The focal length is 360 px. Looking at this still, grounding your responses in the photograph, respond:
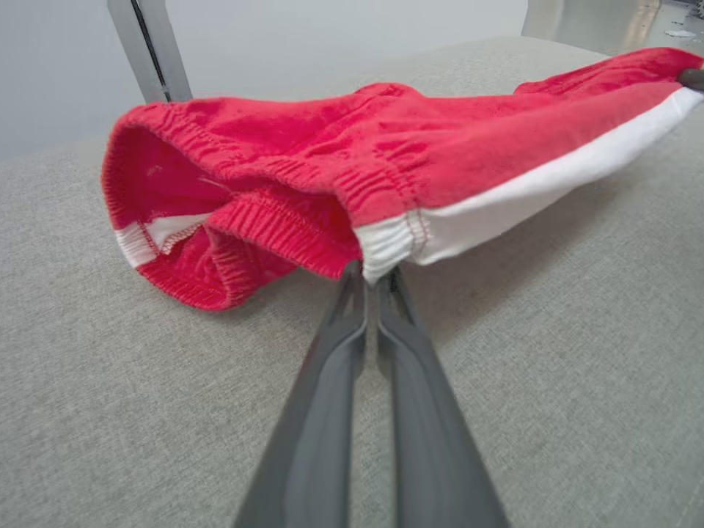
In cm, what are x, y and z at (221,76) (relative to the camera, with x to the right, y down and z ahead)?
(-23.6, -34.0, 63.7)

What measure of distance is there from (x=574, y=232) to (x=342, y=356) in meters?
0.208

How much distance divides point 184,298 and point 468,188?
0.139 meters

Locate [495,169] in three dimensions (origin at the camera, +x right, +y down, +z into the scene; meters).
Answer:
(0.045, -0.029, 0.109)

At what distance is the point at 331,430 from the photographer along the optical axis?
62 millimetres

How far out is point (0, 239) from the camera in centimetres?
21.6

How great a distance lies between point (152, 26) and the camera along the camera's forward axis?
1.765 ft

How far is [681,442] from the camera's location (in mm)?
152

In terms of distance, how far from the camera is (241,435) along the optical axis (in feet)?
0.465

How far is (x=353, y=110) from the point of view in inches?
8.26

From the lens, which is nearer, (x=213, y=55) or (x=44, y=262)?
(x=44, y=262)

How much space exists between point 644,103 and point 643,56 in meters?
0.094

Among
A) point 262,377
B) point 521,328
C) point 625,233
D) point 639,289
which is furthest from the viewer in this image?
point 625,233

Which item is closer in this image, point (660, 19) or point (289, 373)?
point (289, 373)

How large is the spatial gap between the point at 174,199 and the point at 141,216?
0.059ft

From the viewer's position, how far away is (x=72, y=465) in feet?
0.436

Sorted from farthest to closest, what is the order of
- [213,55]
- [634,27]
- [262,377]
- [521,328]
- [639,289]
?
1. [634,27]
2. [213,55]
3. [639,289]
4. [521,328]
5. [262,377]

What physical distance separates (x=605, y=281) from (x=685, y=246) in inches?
3.14

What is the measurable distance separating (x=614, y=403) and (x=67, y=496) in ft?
0.738

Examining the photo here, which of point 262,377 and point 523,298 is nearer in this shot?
point 262,377

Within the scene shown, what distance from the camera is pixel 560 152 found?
0.128 meters

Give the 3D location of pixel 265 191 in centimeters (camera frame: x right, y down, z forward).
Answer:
(-3.0, -2.6, 12.5)

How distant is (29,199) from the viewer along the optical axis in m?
0.245
